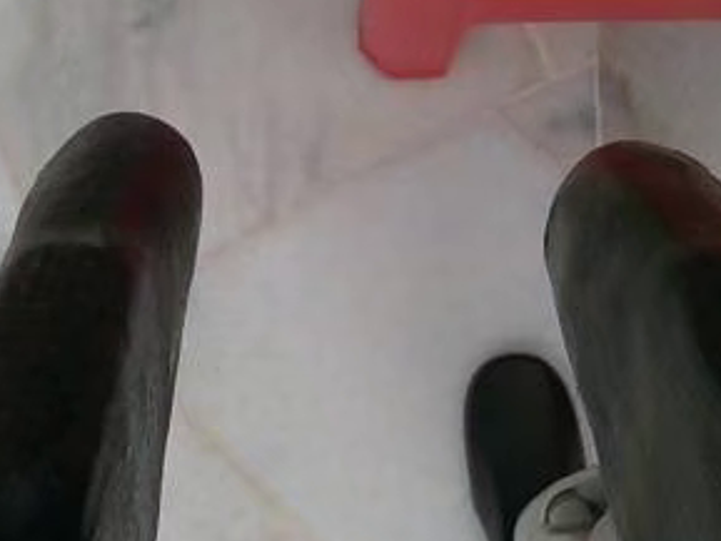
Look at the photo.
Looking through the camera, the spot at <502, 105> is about 67.1 centimeters away.
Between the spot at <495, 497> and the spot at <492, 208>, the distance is 17.9 centimeters.
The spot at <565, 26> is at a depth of 67.0 centimeters.
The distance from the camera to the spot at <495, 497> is 63.1 centimeters.
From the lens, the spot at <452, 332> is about 66.7 centimeters away.
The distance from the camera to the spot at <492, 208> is 66.8 centimeters.
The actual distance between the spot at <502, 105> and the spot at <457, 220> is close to 8.2 centimeters.
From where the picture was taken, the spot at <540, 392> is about 64.8 centimeters away.
